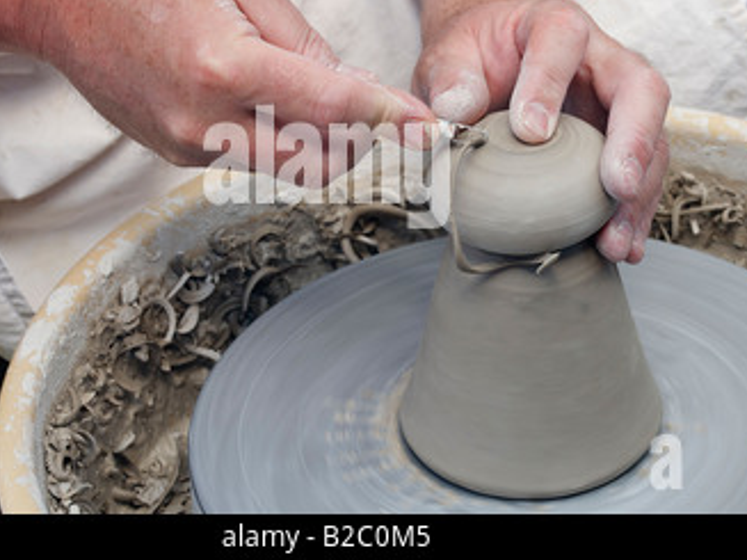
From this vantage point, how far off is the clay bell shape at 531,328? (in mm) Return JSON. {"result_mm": 886}
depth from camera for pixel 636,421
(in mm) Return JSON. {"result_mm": 914}
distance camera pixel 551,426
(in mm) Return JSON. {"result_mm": 897}
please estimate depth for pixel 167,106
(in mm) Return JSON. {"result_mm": 922}
